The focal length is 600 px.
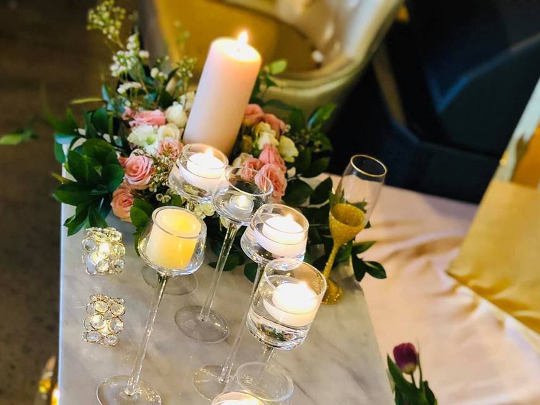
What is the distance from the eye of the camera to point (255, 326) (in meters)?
0.70

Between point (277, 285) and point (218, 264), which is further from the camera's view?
point (218, 264)

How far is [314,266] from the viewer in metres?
1.10

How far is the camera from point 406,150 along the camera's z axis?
1.91 metres

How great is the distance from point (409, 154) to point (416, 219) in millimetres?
362

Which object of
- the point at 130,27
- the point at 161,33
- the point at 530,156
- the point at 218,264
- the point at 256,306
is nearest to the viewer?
the point at 256,306

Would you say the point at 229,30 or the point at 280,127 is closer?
the point at 280,127

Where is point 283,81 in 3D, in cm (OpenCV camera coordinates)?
(4, -40, 197)

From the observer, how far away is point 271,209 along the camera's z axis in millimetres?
820

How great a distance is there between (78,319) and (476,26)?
1.55m

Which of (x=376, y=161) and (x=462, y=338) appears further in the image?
(x=462, y=338)

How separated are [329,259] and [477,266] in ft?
1.87

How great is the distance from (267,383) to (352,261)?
1.46ft

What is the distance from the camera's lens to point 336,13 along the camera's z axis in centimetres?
227

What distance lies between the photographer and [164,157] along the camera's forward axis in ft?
3.20

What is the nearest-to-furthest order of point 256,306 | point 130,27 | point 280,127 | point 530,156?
point 256,306, point 280,127, point 530,156, point 130,27

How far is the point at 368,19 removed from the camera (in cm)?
199

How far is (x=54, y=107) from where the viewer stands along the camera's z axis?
2.43 metres

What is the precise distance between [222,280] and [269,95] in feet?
3.43

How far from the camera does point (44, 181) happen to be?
6.74 feet

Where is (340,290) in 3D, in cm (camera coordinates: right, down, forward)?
(13, 16, 108)

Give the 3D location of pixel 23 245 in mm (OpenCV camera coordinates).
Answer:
(-730, 127, 1775)

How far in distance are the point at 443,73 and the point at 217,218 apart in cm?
120
